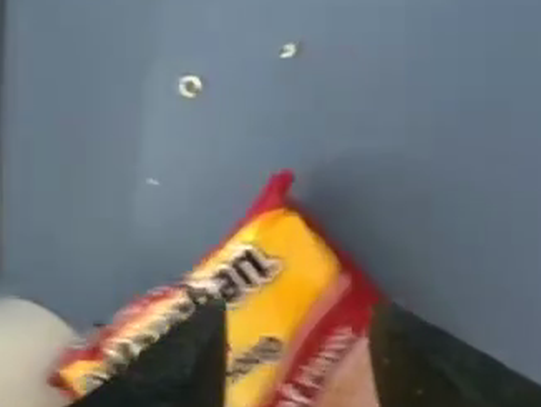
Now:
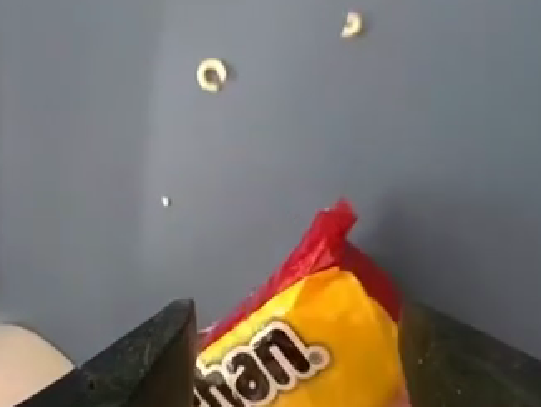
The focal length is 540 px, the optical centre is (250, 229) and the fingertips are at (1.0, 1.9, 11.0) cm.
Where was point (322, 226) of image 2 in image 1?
[274, 184]
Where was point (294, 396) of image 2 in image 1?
[259, 296]
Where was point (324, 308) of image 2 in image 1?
[278, 233]
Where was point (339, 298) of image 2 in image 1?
[288, 227]
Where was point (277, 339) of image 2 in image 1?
[248, 256]
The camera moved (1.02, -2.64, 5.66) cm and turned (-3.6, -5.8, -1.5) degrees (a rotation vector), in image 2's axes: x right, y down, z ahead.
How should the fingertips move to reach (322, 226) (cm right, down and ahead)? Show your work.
Same point in image 1: (274, 184)
Lens distortion: small
With the camera's turn undone = (274, 184) rotated by (3.6, 5.8, 1.5) degrees = (331, 150)
Disparity in y = 150 − 226 = -76 px
Pixels from centre = 150 − 229 = -79 px
Depth = (focal length × move down − pixels from centre × move ahead) ÷ disparity = (540 × (-2.64) − (-79) × 5.66) ÷ (-76) = (-1425.6 − (-447.14)) ÷ (-76) = -978.46 ÷ (-76) = 12.9 cm
Right of the camera = (x − centre x) × depth ÷ focal length = (322 − 250) × 12.9 ÷ 540 = 1.7 cm
Down from the camera = (y − centre y) × depth ÷ focal length = (226 − 229) × 12.9 ÷ 540 = -0.1 cm
From the fingertips = (right, down, depth) − fingertips = (1.7, -0.1, 12.9) − (1.0, 1.9, 11.0) = (0.7, -2.0, 1.9) cm
Between the fingers? no
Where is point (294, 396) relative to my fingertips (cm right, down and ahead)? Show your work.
Same point in image 1: (259, 296)
Lens distortion: small
With the camera's turn undone = (259, 296) rotated by (3.6, 5.8, 1.5) degrees = (312, 263)
Disparity in y = 263 − 396 = -133 px
Pixels from centre = 263 − 229 = 34 px
Depth = (focal length × move down − pixels from centre × move ahead) ÷ disparity = (540 × (-2.64) − 34 × 5.66) ÷ (-133) = (-1425.6 − 192.44) ÷ (-133) = -1618.04 ÷ (-133) = 12.2 cm
Right of the camera = (x − centre x) × depth ÷ focal length = (294 − 250) × 12.2 ÷ 540 = 1.0 cm
Down from the camera = (y − centre y) × depth ÷ focal length = (396 − 229) × 12.2 ÷ 540 = 3.8 cm
From the fingertips = (right, down, depth) − fingertips = (1.0, 3.8, 12.2) − (1.0, 1.9, 11.0) = (0.0, 1.9, 1.2) cm
Between the fingers? no
